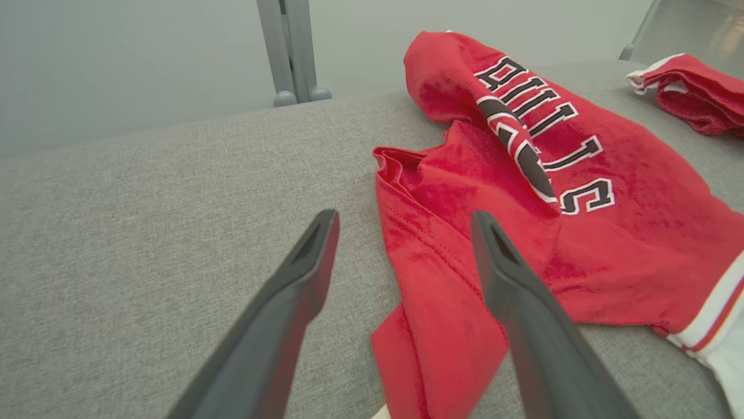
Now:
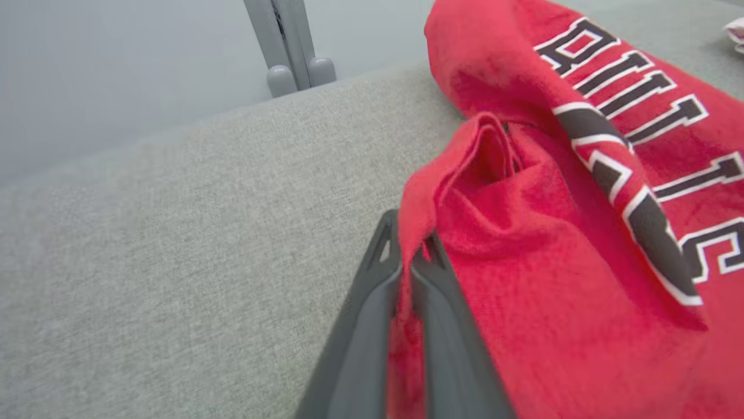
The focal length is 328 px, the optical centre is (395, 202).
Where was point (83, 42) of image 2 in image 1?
[128, 55]
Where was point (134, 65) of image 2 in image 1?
[165, 78]
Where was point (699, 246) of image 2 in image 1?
[575, 197]
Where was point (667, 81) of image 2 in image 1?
[554, 94]
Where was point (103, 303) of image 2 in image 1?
[166, 208]
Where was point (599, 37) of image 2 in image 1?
[514, 68]
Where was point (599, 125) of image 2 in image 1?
[501, 109]
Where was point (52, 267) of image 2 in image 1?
[123, 188]
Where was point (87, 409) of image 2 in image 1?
[155, 263]
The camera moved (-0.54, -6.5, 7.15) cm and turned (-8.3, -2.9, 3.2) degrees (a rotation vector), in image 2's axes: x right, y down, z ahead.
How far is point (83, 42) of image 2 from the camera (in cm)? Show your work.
In image 1: (128, 55)
Lens distortion: too large to triangulate
Estimated depth ≈ 36.6 cm
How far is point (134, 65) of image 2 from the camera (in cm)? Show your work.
In image 1: (165, 78)
Lens distortion: too large to triangulate
Estimated depth ≈ 40.8 cm
